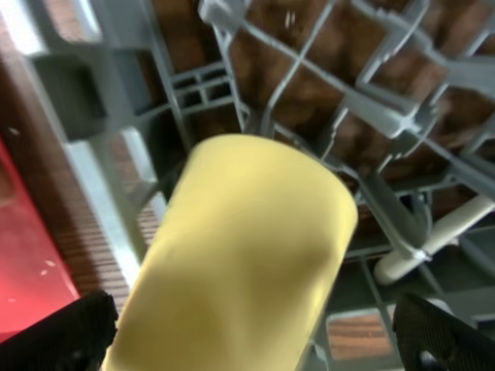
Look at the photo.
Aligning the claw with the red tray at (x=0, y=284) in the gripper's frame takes 20.6 cm left and 11.5 cm down.
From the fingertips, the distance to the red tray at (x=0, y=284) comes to 27.4 cm.
